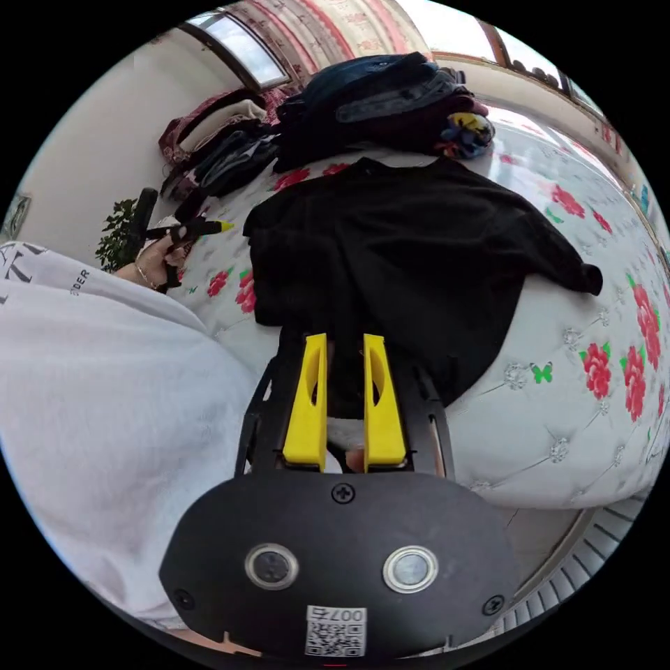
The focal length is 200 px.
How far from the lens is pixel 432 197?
305 mm

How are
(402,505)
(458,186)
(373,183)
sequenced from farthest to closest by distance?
(373,183), (458,186), (402,505)

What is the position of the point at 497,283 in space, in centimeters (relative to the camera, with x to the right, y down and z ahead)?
(24.6, -8.5, 22.4)

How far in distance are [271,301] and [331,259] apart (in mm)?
135

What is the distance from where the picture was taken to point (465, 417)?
0.211 meters

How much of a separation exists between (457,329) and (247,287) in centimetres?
44.9

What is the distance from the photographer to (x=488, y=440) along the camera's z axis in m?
0.189

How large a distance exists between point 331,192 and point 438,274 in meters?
0.362

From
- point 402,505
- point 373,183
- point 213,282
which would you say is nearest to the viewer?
point 402,505

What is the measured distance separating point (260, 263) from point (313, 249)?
5.05 inches

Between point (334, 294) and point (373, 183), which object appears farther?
point (373, 183)

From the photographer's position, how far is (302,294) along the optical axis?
1.054 feet

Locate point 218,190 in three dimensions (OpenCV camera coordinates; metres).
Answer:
(-0.645, -0.837, 0.797)

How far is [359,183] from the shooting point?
0.411m

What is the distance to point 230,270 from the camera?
50.9cm

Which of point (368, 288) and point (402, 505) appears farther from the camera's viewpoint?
point (368, 288)

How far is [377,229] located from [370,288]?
13.8 cm

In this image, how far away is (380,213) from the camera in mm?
335

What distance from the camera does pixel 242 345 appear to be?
38.5 cm

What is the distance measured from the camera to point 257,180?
740 millimetres

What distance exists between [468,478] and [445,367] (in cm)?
16.1

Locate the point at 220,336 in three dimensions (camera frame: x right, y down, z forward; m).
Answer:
(-0.267, -0.010, 0.424)

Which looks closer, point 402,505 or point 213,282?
point 402,505
